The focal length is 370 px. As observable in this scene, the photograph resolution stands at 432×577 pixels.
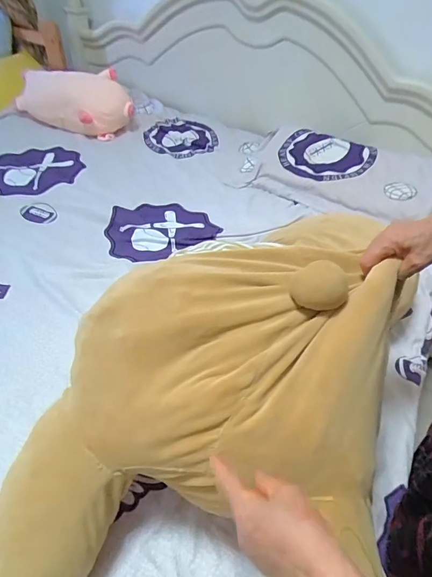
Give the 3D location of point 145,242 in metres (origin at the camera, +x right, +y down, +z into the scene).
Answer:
(-0.207, -0.135, 1.081)

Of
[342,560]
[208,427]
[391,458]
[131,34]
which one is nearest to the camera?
[342,560]

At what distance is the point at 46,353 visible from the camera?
31.59 inches

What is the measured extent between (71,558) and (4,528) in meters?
0.089

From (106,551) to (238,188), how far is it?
110.2 cm

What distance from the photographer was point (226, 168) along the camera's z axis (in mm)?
1408

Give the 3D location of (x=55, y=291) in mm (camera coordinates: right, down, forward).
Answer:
(-407, 9, 933)

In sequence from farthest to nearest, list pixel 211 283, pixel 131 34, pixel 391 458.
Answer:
1. pixel 131 34
2. pixel 391 458
3. pixel 211 283

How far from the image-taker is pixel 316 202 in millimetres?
1247

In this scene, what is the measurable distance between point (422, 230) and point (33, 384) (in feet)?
2.444

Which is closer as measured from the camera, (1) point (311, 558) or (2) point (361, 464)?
(1) point (311, 558)

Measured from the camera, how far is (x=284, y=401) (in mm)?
435

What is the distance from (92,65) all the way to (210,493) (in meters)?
2.083

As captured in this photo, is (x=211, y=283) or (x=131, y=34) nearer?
(x=211, y=283)

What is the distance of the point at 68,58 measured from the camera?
6.110 ft

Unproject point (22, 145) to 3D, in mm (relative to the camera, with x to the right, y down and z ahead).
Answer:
(-773, -573, 1476)

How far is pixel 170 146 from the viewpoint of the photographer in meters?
1.485

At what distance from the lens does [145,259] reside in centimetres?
103.1

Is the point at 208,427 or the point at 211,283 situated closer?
the point at 208,427

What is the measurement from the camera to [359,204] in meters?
1.204

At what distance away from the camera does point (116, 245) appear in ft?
3.546

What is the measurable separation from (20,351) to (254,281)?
0.577 m

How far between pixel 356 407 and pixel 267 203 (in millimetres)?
934
